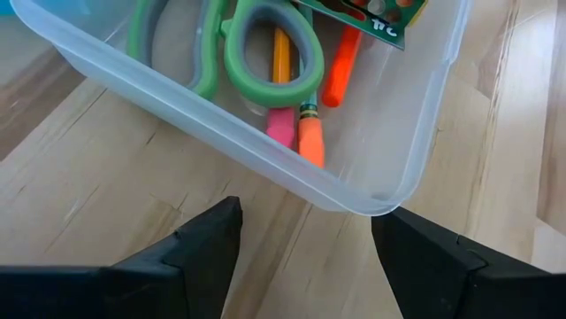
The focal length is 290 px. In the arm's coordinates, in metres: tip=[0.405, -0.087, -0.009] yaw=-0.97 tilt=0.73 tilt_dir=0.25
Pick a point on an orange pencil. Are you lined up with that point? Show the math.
Orange pencil: at (309, 141)
Where the gripper would land if it went straight down: (311, 212)
Offset right in the image: about -0.003 m
Offset up in the image: about 0.026 m
Image right, in the arm's axes = (cos(yaw), sin(yaw)) = (cos(-0.97), sin(-0.97)) = (0.565, -0.825)
Image up, in the arm's axes = (-sin(yaw), cos(yaw)) = (0.825, 0.565)
Move = offset right * image right + offset up * image up = -0.003 * (0.565, -0.825) + 0.026 * (0.825, 0.565) = (0.020, 0.017) m
Target = tip + move = (0.405, -0.087) + (0.020, 0.017) = (0.425, -0.070) m
Distance to move = sqrt(0.020^2 + 0.017^2) = 0.026 m
Lined up (within 0.02 m)? 0.026 >= 0.02, so no
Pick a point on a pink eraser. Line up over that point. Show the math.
Pink eraser: at (280, 126)
Where the gripper would land if it went straight down: (311, 212)
Offset right in the image: about -0.014 m
Offset up in the image: about 0.033 m
Image right, in the arm's axes = (cos(yaw), sin(yaw)) = (cos(-0.97), sin(-0.97)) = (0.565, -0.825)
Image up, in the arm's axes = (-sin(yaw), cos(yaw)) = (0.825, 0.565)
Move = offset right * image right + offset up * image up = -0.014 * (0.565, -0.825) + 0.033 * (0.825, 0.565) = (0.019, 0.030) m
Target = tip + move = (0.405, -0.087) + (0.019, 0.030) = (0.424, -0.057) m
Distance to move = sqrt(0.019^2 + 0.030^2) = 0.036 m
Lined up before the move (within 0.02 m)? 0.036 >= 0.02, so no
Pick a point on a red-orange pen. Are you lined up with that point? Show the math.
Red-orange pen: at (340, 66)
Where the gripper would land if it went straight down: (311, 212)
Offset right in the image: about 0.014 m
Offset up in the image: about 0.067 m
Image right, in the arm's axes = (cos(yaw), sin(yaw)) = (cos(-0.97), sin(-0.97)) = (0.565, -0.825)
Image up, in the arm's axes = (-sin(yaw), cos(yaw)) = (0.825, 0.565)
Move = offset right * image right + offset up * image up = 0.014 * (0.565, -0.825) + 0.067 * (0.825, 0.565) = (0.063, 0.026) m
Target = tip + move = (0.405, -0.087) + (0.063, 0.026) = (0.468, -0.061) m
Distance to move = sqrt(0.063^2 + 0.026^2) = 0.068 m
Lined up (within 0.02 m)? 0.068 >= 0.02, so no
